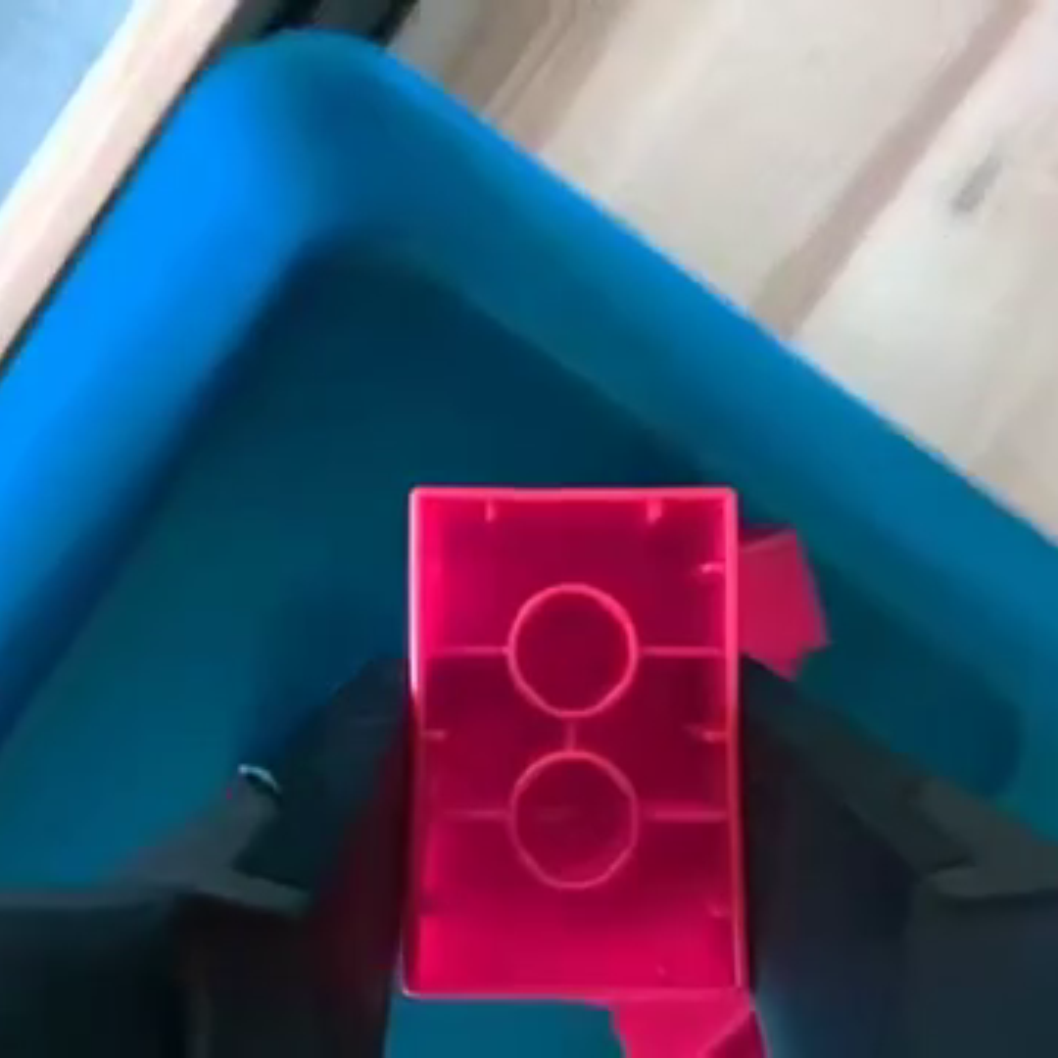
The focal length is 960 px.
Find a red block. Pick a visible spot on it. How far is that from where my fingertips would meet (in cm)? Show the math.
Where the fingertips would meet: at (561, 705), depth: about 11.0 cm
Red block: at (574, 733), depth: about 9.1 cm
Ahead = object depth - fingertip depth = 9.1 - 11.0 = -1.9 cm
Right of the fingertips: about -0.1 cm
Down from the fingertips: about -0.1 cm
Total distance = sqrt(ahead^2 + right^2 + down^2) = sqrt((-1.9)^2 + (-0.1)^2 + (-0.1)^2) = 1.9 cm
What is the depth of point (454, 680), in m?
0.09
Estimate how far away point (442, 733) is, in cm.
9.2
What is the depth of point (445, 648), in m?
0.09
